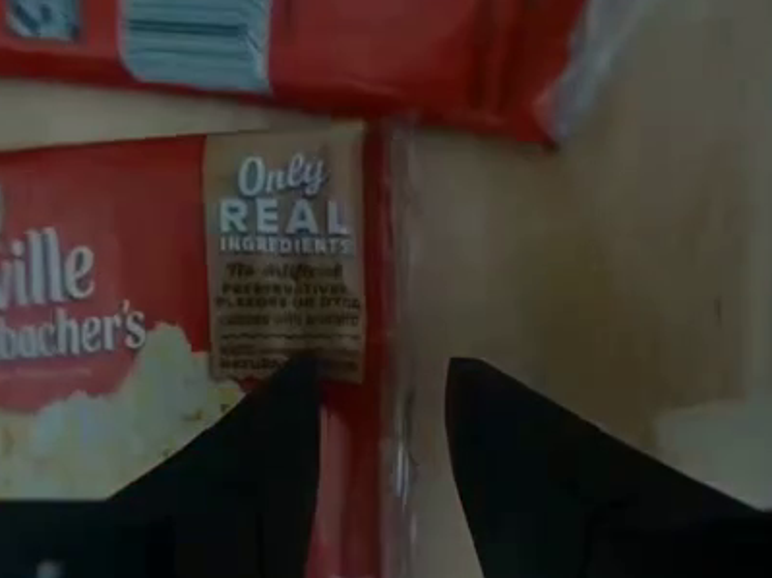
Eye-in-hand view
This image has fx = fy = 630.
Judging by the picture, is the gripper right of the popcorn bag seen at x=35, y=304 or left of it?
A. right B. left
A

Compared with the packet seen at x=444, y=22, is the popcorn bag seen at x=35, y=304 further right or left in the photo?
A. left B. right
A

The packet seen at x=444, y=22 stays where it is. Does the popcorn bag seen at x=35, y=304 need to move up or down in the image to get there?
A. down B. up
B

